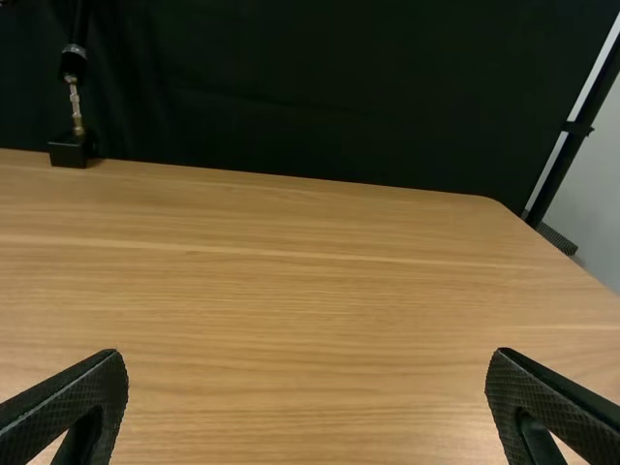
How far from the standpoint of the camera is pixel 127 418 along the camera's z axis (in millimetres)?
235

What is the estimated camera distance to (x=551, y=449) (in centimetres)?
7.8

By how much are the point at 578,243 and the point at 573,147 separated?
1.070m

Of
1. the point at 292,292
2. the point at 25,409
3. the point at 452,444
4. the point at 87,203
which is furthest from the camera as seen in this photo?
the point at 87,203

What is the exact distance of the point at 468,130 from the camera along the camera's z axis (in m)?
0.698

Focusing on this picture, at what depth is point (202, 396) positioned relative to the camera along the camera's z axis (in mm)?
256

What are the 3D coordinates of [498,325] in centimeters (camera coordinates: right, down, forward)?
(19.3, 9.0, 37.0)

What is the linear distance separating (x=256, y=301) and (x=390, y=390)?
0.139 meters

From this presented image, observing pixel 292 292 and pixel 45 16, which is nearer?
pixel 292 292

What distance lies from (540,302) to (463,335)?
0.133 m

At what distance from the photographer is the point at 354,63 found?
626 millimetres

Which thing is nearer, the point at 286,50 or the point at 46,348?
the point at 46,348

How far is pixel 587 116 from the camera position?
746 millimetres

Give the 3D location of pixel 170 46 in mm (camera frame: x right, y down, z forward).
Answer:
(-211, -298, 593)

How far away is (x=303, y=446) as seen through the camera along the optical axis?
237mm

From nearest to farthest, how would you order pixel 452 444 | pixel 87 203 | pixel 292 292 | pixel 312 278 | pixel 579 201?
pixel 452 444
pixel 292 292
pixel 312 278
pixel 87 203
pixel 579 201

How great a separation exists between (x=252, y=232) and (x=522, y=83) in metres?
0.564

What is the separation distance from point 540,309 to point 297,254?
27.0 cm

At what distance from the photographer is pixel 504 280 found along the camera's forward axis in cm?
44.4

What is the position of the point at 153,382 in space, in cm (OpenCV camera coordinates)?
(-10.5, 10.3, 26.0)

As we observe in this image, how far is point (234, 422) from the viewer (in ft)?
0.799

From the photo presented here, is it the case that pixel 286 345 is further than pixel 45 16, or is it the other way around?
pixel 45 16

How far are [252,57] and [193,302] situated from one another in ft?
1.462
